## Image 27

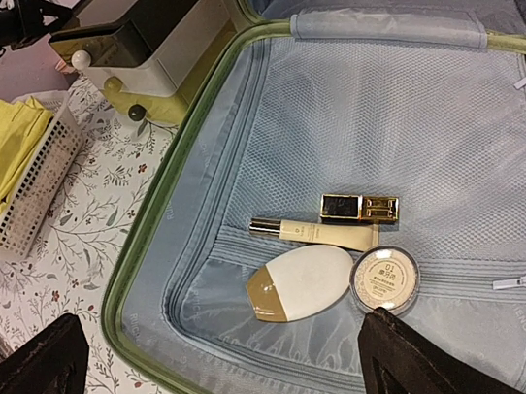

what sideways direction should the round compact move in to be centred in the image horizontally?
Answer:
Left.
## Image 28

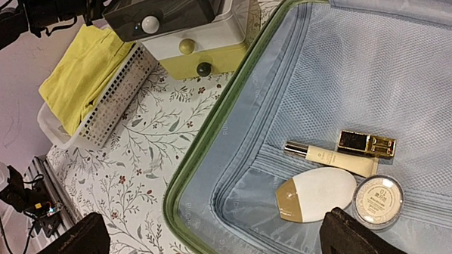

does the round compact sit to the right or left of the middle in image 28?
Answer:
Right.
